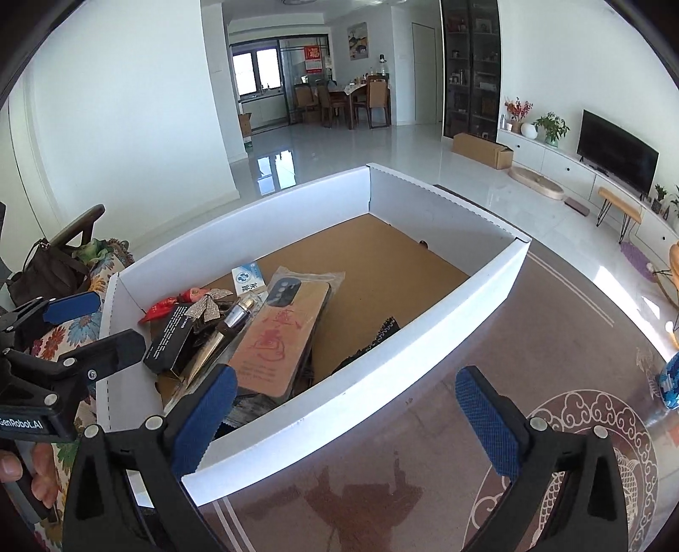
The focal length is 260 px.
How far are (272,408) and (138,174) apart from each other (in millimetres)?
1953

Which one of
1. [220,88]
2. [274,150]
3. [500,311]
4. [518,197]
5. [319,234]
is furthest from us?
[274,150]

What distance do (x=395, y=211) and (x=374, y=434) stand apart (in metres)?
0.350

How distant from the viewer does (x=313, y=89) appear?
3.931m

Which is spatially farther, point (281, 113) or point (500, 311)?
point (281, 113)

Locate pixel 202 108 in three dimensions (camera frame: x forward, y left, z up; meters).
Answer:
(1.285, 0.972, 1.269)

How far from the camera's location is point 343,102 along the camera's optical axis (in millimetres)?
3417

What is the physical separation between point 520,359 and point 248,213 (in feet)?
1.375

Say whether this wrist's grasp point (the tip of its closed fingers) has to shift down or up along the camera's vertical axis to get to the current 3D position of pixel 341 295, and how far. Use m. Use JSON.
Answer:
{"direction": "up", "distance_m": 0.032}

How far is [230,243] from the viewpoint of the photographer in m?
0.369

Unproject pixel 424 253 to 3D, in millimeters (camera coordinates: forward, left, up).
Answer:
(396, -128, 61)

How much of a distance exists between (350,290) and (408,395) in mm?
162

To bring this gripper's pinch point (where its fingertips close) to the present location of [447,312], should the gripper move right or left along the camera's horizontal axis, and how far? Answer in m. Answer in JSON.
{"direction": "right", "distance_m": 0.081}

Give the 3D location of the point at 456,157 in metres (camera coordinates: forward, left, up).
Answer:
(2.375, -1.233, 1.456)

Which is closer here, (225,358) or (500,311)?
(225,358)

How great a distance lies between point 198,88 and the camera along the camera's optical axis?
1.167 metres

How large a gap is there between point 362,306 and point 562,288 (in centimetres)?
34.3

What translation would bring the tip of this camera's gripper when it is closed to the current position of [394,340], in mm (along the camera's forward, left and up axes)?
(56, -36, 1)

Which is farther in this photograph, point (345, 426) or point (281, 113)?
point (281, 113)

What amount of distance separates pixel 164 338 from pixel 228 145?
3257 millimetres

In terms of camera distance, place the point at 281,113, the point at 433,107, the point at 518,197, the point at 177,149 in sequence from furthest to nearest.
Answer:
the point at 281,113
the point at 433,107
the point at 518,197
the point at 177,149

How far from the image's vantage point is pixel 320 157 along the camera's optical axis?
2.536m

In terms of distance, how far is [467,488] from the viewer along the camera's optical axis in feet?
0.555

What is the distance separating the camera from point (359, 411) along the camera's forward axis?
209mm

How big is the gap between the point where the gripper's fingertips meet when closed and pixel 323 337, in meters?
0.177

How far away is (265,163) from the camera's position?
102.03 inches

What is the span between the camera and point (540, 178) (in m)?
1.828
